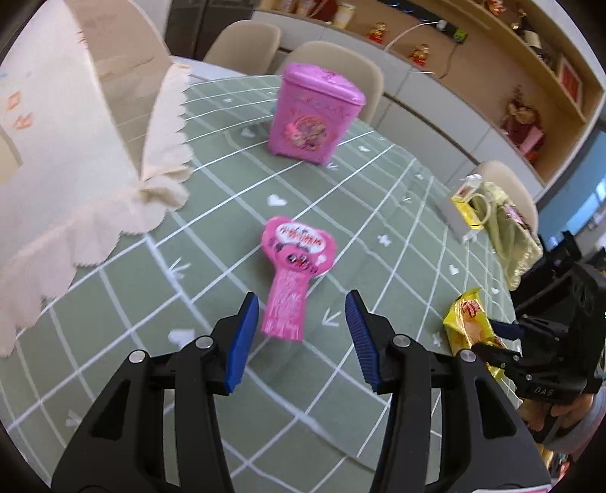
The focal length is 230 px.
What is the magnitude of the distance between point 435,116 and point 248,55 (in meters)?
0.87

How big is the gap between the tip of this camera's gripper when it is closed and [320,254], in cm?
3.5

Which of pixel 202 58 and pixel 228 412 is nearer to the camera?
pixel 228 412

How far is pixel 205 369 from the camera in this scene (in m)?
0.06

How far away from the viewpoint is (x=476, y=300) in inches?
7.22

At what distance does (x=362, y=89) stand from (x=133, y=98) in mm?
741

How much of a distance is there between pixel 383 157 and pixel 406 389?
1.097 ft

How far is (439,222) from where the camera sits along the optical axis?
10.75 inches

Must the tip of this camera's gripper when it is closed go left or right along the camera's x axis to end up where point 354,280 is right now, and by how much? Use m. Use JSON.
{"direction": "right", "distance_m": 0.041}

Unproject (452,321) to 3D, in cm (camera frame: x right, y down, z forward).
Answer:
(13.5, 7.0, 16.6)

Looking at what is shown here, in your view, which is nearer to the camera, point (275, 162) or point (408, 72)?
point (275, 162)

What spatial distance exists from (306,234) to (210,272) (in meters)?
0.07

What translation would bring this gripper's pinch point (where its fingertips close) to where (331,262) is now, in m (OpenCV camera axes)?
(0.020, -0.021, 0.020)

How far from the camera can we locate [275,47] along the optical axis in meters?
0.74

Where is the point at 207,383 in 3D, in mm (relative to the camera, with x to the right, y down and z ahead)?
(-30, 45, 61)

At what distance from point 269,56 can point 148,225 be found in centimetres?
100.2

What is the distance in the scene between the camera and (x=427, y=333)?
0.538 ft

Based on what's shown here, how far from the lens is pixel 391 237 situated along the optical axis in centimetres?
21.6

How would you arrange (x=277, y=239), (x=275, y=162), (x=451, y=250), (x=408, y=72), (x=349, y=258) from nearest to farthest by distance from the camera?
(x=277, y=239) → (x=349, y=258) → (x=275, y=162) → (x=451, y=250) → (x=408, y=72)

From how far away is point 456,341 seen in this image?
0.16m

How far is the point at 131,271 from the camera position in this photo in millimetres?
116

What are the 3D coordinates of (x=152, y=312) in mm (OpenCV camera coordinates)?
(-84, 40, 108)

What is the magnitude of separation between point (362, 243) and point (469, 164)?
0.98 metres

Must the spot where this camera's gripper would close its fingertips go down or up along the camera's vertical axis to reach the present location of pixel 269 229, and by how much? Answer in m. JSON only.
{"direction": "up", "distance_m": 0.043}

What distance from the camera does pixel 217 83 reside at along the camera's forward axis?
1.024 ft

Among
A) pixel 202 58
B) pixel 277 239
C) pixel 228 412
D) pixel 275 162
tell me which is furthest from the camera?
pixel 202 58

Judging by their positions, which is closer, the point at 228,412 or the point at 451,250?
the point at 228,412
